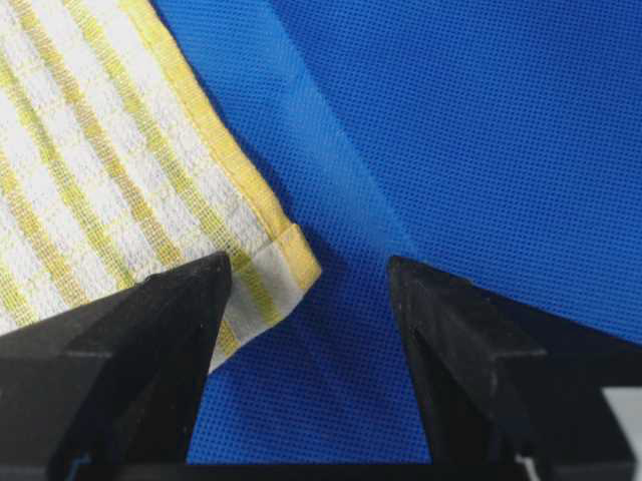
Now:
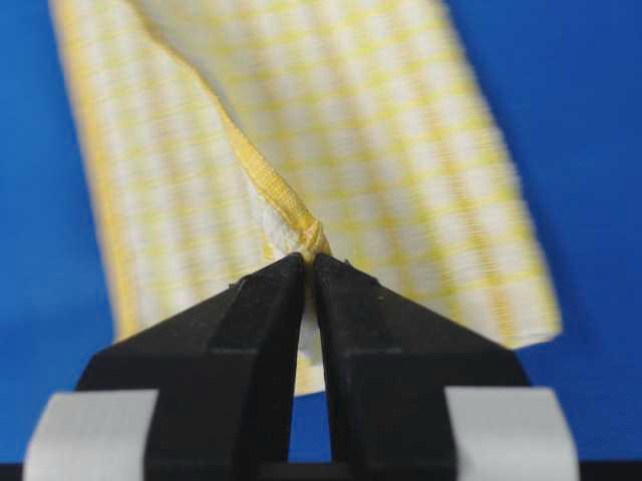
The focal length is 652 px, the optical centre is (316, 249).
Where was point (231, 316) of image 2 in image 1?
on the gripper
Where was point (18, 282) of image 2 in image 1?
out of view
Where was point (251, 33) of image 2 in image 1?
out of view
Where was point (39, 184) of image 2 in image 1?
out of view
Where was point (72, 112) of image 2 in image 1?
out of view
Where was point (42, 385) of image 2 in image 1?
out of view
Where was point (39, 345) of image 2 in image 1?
out of view
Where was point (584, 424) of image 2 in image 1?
out of view
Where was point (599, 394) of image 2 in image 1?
out of view
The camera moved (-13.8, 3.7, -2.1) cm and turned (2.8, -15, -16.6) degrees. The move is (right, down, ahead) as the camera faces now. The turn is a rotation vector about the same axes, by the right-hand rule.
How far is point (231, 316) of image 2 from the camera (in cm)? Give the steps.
Same point in image 1: it moves with the camera, so can't triangulate
Depth: about 10.2 cm
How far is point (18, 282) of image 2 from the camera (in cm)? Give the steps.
Same point in image 1: out of view, so can't triangulate
Depth: about 23.8 cm
